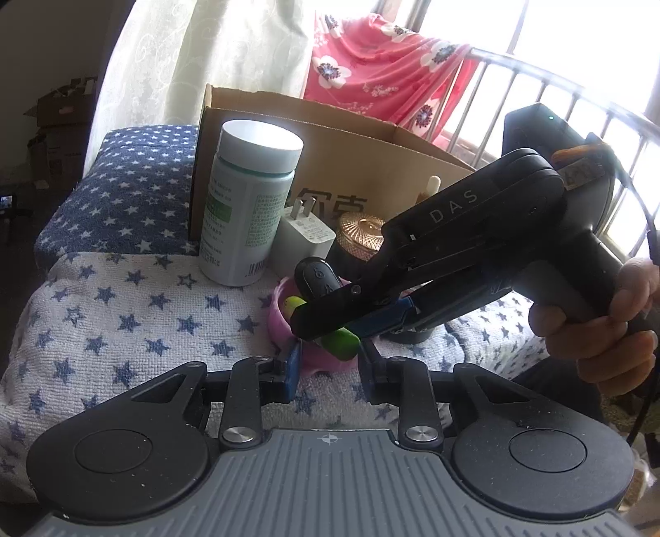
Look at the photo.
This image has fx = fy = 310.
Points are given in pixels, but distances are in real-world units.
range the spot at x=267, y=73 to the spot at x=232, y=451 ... 47 in
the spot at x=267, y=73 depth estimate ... 38 in
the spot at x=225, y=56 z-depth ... 31 in
